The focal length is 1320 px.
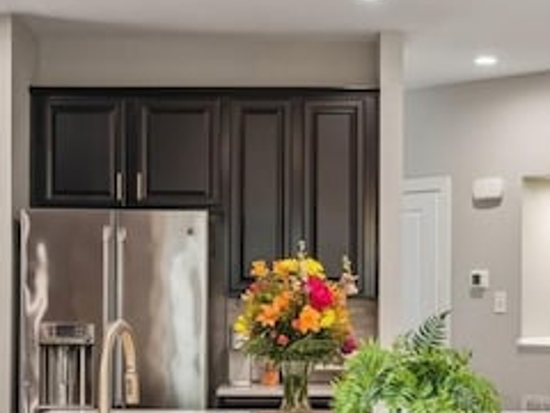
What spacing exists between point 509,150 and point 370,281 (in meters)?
2.13

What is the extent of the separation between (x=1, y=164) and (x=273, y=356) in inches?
102

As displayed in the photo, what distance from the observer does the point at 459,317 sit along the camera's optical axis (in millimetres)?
8614

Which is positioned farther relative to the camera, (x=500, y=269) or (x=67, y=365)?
(x=500, y=269)

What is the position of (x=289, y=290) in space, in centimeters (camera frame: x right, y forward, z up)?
(5, 426, -27)

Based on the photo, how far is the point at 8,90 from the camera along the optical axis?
252 inches

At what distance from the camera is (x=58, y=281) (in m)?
6.26

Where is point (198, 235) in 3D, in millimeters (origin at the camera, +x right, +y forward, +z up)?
(-363, 6281, -137)

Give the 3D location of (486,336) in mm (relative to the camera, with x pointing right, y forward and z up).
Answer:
(1361, 8399, -831)

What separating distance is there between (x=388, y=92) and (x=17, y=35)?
72.3 inches

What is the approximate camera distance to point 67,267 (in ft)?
20.6

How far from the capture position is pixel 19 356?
20.8 ft

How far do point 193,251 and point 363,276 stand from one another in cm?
90

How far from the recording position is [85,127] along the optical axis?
666 cm

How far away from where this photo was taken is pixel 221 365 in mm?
6686

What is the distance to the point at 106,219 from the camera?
6290 mm

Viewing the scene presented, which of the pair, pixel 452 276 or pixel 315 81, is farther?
pixel 452 276

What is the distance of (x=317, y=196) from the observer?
21.7 ft

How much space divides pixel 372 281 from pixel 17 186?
1810 mm

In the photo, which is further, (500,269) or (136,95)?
(500,269)

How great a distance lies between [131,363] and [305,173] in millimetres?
3942
